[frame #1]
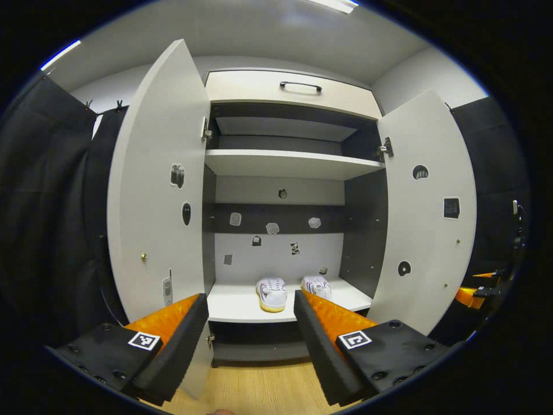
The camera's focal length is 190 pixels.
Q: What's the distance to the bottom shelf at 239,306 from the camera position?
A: Depth: 17.8 in.
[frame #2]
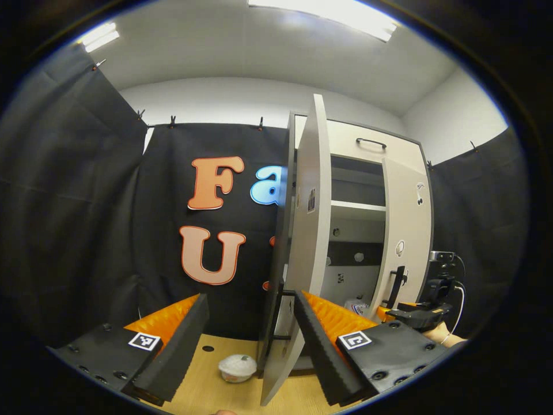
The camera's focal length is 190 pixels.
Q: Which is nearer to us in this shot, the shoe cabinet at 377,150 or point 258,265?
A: The shoe cabinet at 377,150 is the nearer one.
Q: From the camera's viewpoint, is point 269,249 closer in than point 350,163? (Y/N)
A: N
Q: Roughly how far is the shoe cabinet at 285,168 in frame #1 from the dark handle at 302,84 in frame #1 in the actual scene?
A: About 11.3 in apart.
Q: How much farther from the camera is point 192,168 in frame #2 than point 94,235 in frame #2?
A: Just about 13.3 in.
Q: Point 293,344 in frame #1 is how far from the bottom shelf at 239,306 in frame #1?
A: Just about 11.0 in.
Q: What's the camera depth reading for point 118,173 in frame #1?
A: The depth is 4.3 in.
